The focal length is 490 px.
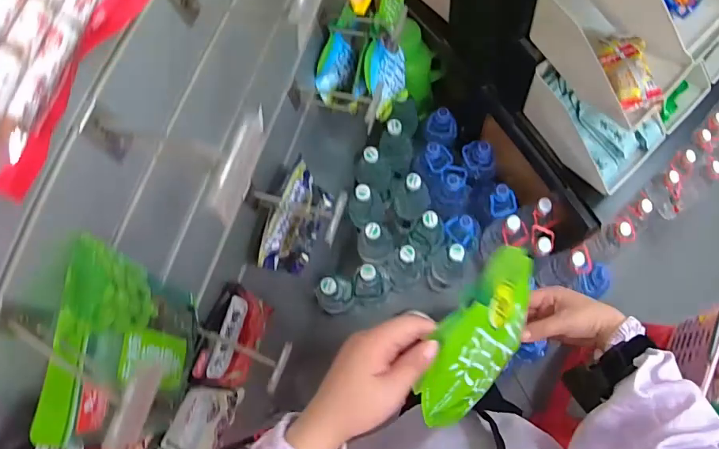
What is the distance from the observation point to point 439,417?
0.386 meters

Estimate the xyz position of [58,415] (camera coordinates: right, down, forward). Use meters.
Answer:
(-0.204, 0.147, 0.281)

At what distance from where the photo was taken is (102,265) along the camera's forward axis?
0.333 m

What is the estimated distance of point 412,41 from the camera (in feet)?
3.729

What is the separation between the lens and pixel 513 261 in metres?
0.384

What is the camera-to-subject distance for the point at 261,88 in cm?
55.0

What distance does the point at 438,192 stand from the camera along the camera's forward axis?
124.7 cm

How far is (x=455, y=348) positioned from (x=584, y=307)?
0.194m

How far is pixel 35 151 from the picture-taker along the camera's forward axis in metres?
0.230

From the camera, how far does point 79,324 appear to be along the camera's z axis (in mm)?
305

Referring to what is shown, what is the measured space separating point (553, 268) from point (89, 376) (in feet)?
3.643

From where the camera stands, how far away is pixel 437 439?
462 mm

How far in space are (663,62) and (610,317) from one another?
26.73 inches

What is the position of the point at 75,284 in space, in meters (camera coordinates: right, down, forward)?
(-0.199, 0.050, 0.304)

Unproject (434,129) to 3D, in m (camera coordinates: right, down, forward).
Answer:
(0.198, -0.240, 1.244)
